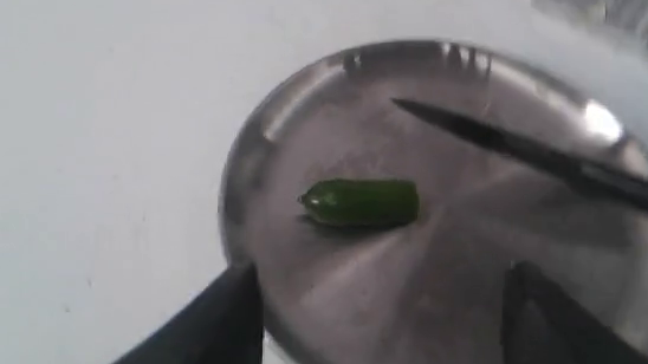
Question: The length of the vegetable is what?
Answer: I make the vegetable about 6.4 centimetres.

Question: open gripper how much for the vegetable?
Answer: Looks like 2.5 centimetres.

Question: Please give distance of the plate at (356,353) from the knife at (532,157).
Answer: ~16.0 centimetres

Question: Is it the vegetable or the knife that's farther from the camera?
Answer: Looks like the knife.

